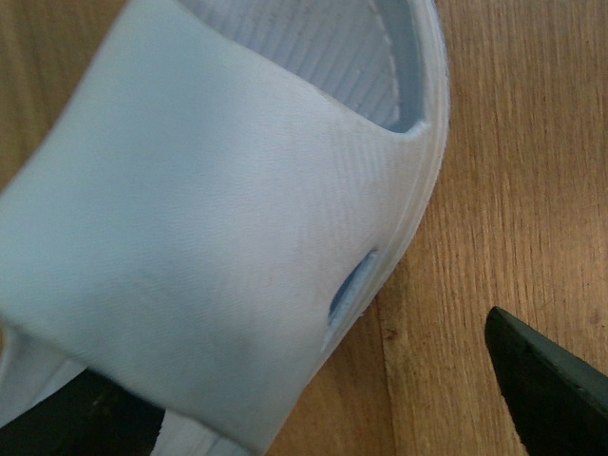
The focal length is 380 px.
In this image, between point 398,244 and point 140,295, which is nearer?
point 140,295

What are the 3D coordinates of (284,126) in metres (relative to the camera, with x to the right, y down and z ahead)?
(-0.004, -0.022, 0.080)

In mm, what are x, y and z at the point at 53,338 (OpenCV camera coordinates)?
(-45, 19, 67)

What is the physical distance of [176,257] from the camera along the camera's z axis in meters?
0.07

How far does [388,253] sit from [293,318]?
0.04 meters

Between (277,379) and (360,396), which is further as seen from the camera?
(360,396)

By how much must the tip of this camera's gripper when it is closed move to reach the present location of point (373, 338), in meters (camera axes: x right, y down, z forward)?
(0.017, 0.015, 0.033)

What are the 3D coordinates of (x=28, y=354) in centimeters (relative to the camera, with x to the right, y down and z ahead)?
(-9.5, 4.2, 12.9)

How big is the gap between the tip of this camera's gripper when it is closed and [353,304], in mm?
9

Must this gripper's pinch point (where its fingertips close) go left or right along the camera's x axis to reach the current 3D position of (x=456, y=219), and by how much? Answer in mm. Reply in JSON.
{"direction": "right", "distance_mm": 43}

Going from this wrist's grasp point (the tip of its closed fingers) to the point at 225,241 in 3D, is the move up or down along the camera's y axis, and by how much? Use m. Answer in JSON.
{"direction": "up", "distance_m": 0.021}

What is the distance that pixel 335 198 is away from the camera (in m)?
0.09

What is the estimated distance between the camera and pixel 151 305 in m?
0.07

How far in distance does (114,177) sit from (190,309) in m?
0.03

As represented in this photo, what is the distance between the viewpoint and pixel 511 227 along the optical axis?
0.416ft

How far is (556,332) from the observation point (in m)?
0.13

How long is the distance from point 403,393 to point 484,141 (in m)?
0.09

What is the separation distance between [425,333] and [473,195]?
51 mm

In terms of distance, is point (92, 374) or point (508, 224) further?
point (508, 224)

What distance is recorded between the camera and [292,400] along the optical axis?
0.286 feet

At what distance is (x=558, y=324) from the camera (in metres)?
0.13

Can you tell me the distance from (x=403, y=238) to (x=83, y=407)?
0.297ft

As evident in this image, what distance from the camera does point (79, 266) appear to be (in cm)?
6.9

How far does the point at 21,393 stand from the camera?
131 mm

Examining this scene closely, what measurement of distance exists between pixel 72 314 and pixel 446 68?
0.12m
